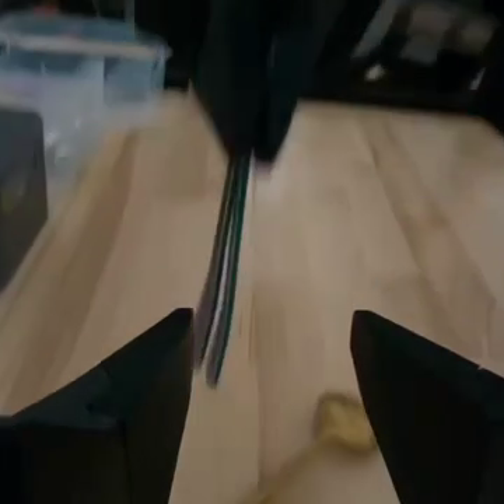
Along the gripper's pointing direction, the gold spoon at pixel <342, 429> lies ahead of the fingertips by 10.1 centimetres.
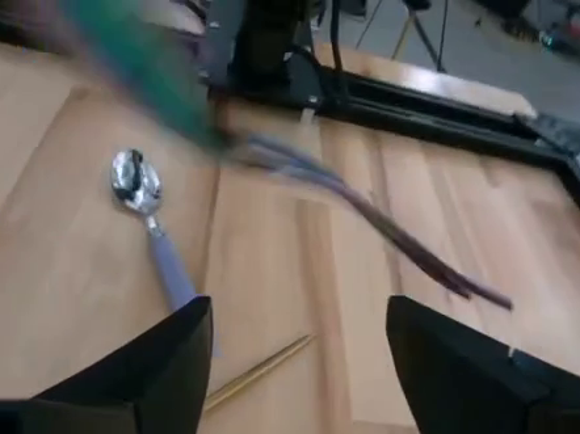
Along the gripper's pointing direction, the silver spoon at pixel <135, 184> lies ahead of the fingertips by 20.0 centimetres.
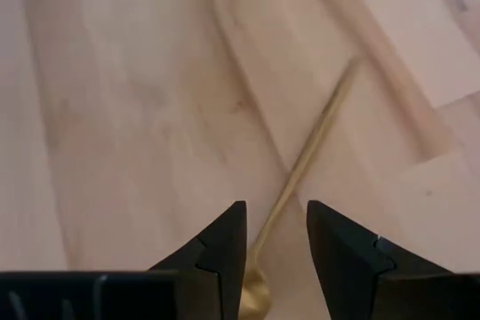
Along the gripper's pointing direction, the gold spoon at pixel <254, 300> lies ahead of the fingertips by 1.4 centimetres.
